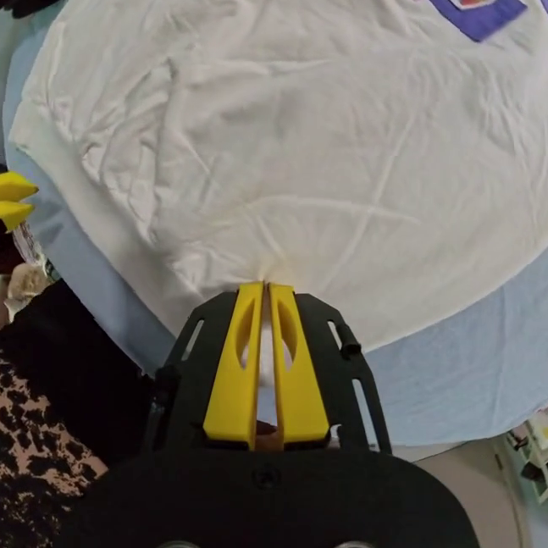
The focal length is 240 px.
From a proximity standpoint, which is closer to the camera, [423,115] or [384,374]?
[423,115]

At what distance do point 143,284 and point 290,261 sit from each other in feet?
0.57

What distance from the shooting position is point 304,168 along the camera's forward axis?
7.20 inches

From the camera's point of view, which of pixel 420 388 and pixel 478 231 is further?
pixel 420 388

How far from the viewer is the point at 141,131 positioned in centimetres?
18.7

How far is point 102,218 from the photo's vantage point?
230 mm

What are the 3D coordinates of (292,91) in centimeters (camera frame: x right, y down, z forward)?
(1.5, -14.9, 16.1)

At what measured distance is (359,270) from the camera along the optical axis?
0.20 meters

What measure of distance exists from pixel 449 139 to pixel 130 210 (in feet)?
1.01

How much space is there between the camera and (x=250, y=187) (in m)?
0.20

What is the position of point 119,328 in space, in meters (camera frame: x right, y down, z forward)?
(-0.233, 0.077, 0.304)

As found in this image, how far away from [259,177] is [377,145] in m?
0.10

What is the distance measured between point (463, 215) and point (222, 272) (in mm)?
230

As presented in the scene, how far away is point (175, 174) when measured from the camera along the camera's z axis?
7.87 inches

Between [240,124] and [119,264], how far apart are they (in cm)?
20.6

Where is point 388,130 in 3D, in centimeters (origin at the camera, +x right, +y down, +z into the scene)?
(9.1, -11.7, 15.9)

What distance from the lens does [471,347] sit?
0.20m

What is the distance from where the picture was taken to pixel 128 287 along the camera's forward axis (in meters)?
0.27

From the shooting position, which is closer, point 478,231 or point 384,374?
point 478,231

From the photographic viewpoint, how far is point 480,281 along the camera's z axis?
0.571 feet

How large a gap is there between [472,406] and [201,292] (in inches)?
15.51
